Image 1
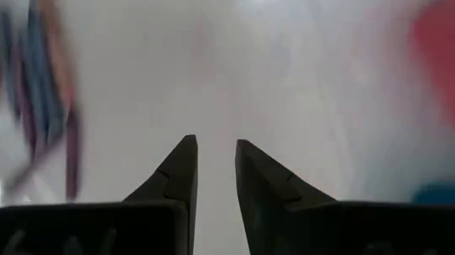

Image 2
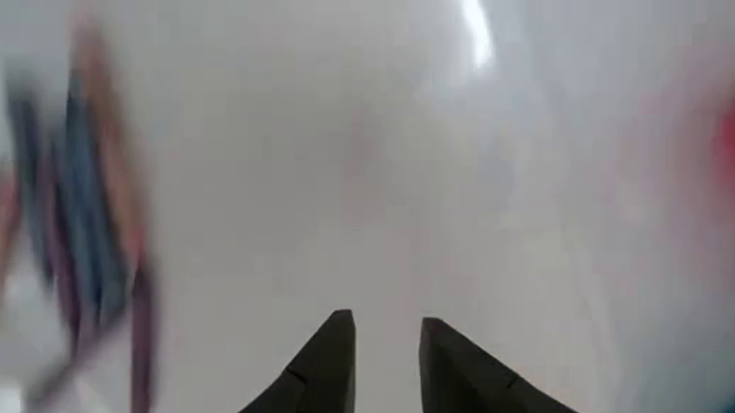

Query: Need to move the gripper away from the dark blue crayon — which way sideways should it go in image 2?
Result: Right.
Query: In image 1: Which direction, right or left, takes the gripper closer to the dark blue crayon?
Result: Left.
